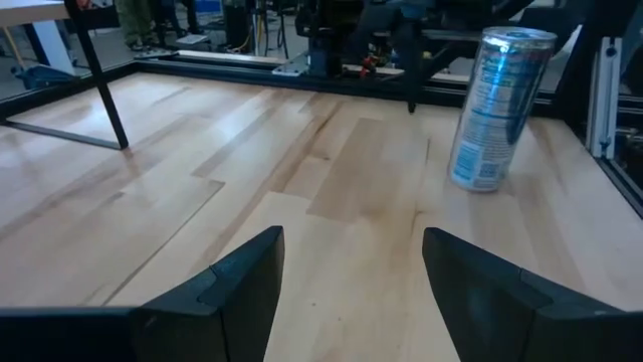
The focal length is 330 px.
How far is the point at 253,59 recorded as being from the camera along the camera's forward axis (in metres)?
0.623

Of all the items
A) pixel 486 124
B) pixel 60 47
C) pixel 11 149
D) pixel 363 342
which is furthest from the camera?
pixel 60 47

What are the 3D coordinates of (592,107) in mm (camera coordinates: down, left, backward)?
(-95, -330, -396)

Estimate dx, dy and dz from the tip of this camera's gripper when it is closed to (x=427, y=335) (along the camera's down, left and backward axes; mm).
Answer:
(68, -49, -76)

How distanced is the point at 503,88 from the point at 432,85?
0.867ft

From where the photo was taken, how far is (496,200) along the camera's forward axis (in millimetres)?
293

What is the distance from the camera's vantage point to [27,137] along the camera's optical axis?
386 mm

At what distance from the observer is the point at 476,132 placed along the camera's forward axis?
0.921 feet

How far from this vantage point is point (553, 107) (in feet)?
1.467

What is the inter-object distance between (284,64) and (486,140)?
401 millimetres

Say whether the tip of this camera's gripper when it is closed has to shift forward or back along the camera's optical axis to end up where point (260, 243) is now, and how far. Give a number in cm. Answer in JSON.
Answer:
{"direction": "back", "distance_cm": 1.9}

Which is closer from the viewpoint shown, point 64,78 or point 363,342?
point 363,342

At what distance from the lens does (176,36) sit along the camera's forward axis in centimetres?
407.1

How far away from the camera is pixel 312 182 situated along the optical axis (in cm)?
31.5

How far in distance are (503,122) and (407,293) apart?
0.539 feet

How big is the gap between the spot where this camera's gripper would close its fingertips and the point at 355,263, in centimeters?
12.6

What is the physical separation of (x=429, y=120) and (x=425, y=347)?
32.9 cm

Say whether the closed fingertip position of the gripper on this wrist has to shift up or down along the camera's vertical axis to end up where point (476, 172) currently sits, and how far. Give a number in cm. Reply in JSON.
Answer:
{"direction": "up", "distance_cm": 3.0}

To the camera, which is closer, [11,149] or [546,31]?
[546,31]

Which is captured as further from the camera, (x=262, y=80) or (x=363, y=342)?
(x=262, y=80)

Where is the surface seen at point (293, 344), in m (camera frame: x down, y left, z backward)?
(0.089, 0.017, -0.181)

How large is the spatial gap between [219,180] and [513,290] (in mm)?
289

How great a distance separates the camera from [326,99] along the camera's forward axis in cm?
50.2

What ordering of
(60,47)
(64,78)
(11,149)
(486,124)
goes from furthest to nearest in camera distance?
1. (60,47)
2. (64,78)
3. (11,149)
4. (486,124)

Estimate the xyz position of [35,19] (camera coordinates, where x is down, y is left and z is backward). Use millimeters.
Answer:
(-136, 239, -267)

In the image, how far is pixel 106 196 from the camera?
0.959ft

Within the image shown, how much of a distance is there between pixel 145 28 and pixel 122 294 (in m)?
4.399
